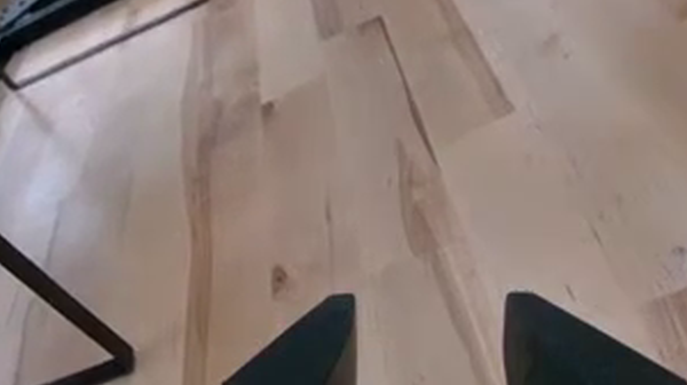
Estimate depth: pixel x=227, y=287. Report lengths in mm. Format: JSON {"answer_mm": 344}
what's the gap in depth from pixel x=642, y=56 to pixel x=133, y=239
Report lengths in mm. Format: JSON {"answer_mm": 73}
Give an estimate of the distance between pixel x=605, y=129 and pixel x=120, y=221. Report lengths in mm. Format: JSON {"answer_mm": 270}
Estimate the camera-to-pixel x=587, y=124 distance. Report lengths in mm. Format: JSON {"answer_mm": 319}
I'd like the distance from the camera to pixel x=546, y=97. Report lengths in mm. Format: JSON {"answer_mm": 344}
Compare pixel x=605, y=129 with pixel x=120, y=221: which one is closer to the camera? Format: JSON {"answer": "pixel x=605, y=129"}
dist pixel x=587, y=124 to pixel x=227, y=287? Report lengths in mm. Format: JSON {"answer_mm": 177}
